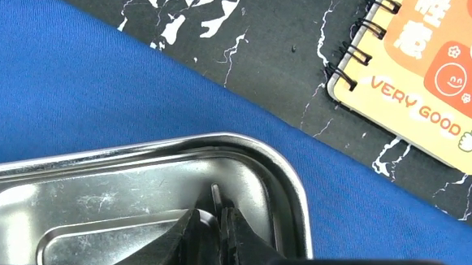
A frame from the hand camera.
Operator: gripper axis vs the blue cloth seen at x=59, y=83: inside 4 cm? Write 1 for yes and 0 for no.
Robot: 0
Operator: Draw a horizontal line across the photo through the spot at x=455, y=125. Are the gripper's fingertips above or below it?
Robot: below
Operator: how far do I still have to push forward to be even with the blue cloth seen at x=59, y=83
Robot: 4.7 cm
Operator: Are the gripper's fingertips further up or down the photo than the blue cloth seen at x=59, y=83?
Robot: down
